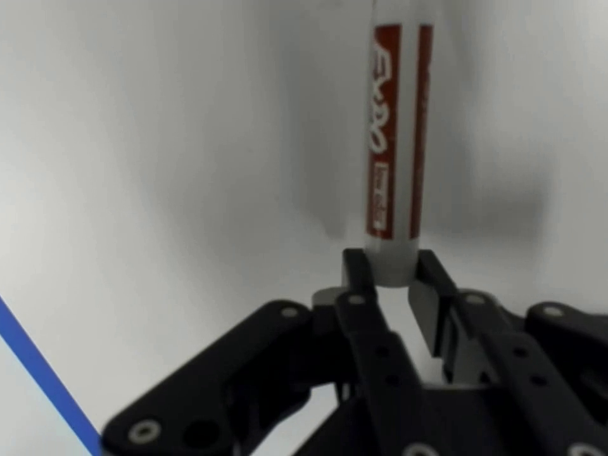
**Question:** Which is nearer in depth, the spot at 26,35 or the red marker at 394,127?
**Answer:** the red marker at 394,127

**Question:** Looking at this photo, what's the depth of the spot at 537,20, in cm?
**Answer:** 14.2 cm

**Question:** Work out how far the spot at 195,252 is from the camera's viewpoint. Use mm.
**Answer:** 227 mm

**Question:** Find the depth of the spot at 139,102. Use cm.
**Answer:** 18.9 cm

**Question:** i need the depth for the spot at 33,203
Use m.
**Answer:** 0.234 m

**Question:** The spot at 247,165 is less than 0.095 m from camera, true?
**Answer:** no

